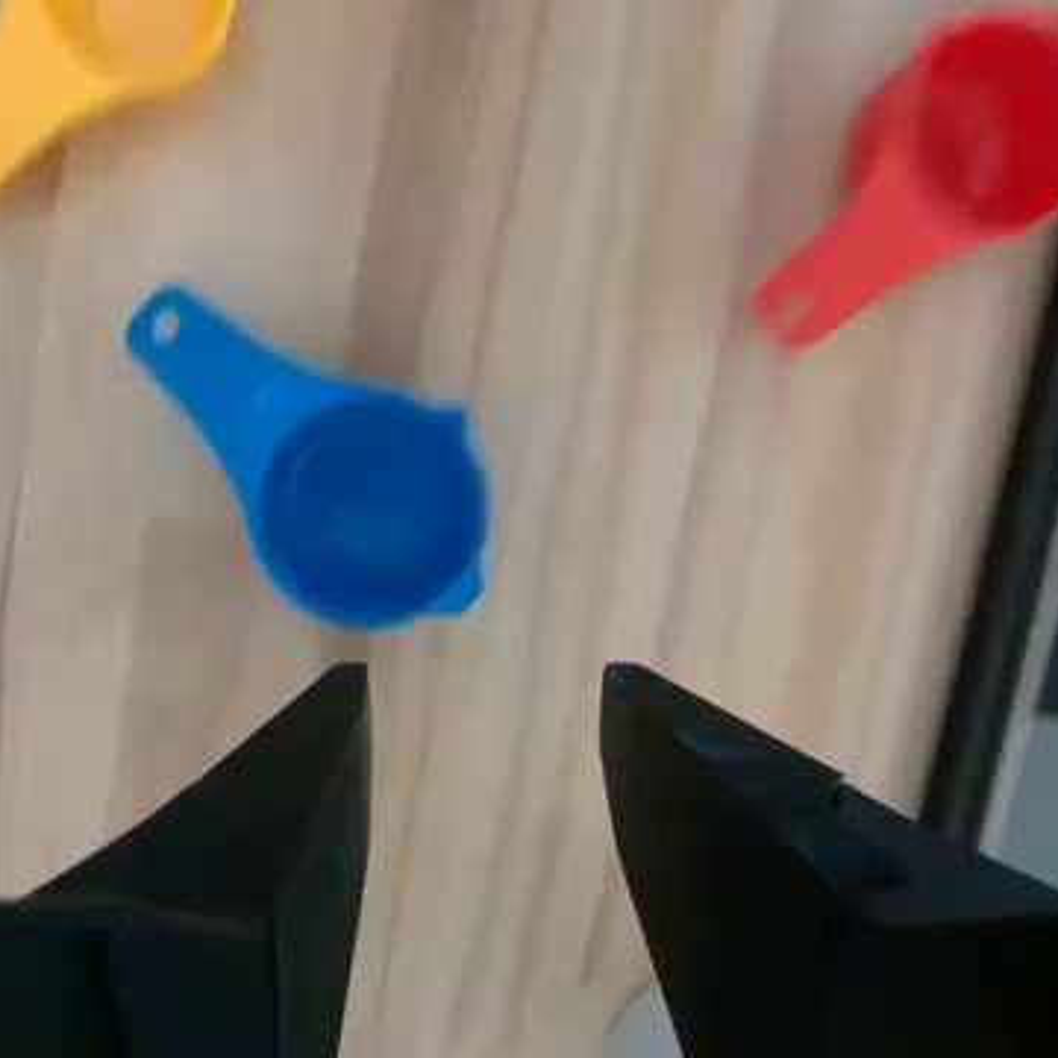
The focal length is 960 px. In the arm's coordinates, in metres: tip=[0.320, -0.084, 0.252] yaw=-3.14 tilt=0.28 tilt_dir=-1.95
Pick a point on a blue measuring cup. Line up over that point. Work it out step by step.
Blue measuring cup: pixel (345, 456)
Where the gripper would land: (365, 520)
Gap right in the image ≈ -0.008 m
Gap up in the image ≈ 0.024 m
Image right, in the arm's axes = (cos(yaw), sin(yaw)) = (cos(-3.14), sin(-3.14)) = (-1.000, -0.002)
Image up, in the arm's axes = (-sin(yaw), cos(yaw)) = (0.002, -1.000)
Move = gap right × image right + gap up × image up = -0.008 × (-1.000, -0.002) + 0.024 × (0.002, -1.000) = (0.008, -0.024) m
New position = tip + move = (0.320, -0.084) + (0.008, -0.024) = (0.328, -0.108) m
Length of the move = √(0.008² + (-0.024)²) = 0.025 m
Lined up to begin with (within 0.02 m)? 0.025 ≥ 0.02, so no
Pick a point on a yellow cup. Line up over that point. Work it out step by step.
Yellow cup: pixel (72, 57)
Where the gripper would land: (365, 520)
Gap right in the image ≈ -0.095 m
Gap up in the image ≈ 0.151 m
Image right, in the arm's axes = (cos(yaw), sin(yaw)) = (cos(-3.14), sin(-3.14)) = (-1.000, -0.002)
Image up, in the arm's axes = (-sin(yaw), cos(yaw)) = (0.002, -1.000)
Move = gap right × image right + gap up × image up = -0.095 × (-1.000, -0.002) + 0.151 × (0.002, -1.000) = (0.095, -0.151) m
New position = tip + move = (0.320, -0.084) + (0.095, -0.151) = (0.415, -0.235) m
Length of the move = √(0.095² + (-0.151)²) = 0.178 m
Lined up to begin with (within 0.02 m)? 0.178 ≥ 0.02, so no
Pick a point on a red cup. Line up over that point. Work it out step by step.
Red cup: pixel (991, 119)
Where the gripper would land: (365, 520)
Gap right in the image ≈ 0.240 m
Gap up in the image ≈ 0.153 m
Image right, in the arm's axes = (cos(yaw), sin(yaw)) = (cos(-3.14), sin(-3.14)) = (-1.000, -0.002)
Image up, in the arm's axes = (-sin(yaw), cos(yaw)) = (0.002, -1.000)
Move = gap right × image right + gap up × image up = 0.240 × (-1.000, -0.002) + 0.153 × (0.002, -1.000) = (-0.240, -0.153) m
New position = tip + move = (0.320, -0.084) + (-0.240, -0.153) = (0.080, -0.237) m
Length of the move = √((-0.240)² + (-0.153)²) = 0.285 m
Lined up to begin with (within 0.02 m)? 0.285 ≥ 0.02, so no
